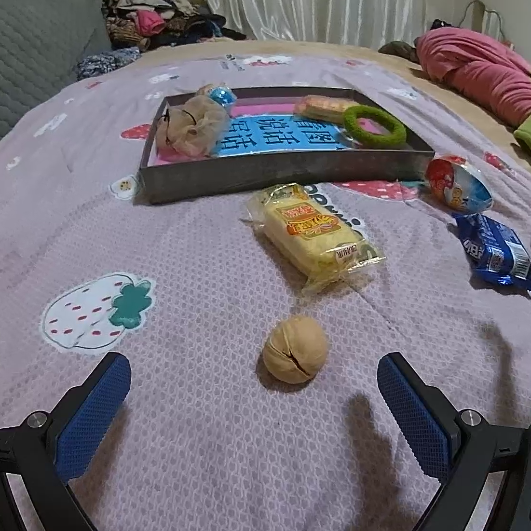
[request] Could you figure out which of the walnut at <295, 356> and the purple bedspread at <20, 238> is farther away? Tell me briefly.
[reply] The purple bedspread, I'd say.
[request] Before I pick it up, is the walnut at <295, 356> wider than 2 inches? Yes or no?
[reply] no
[request] The tray at <286, 170> — depth? (in inches) Tell me briefly.
[reply] Roughly 10.2 inches.
[request] Taking depth into account, what's the distance between the tray at <286, 170> and the purple bedspread at <20, 238>? (in inches) Tell me briefly.
[reply] roughly 10.1 inches
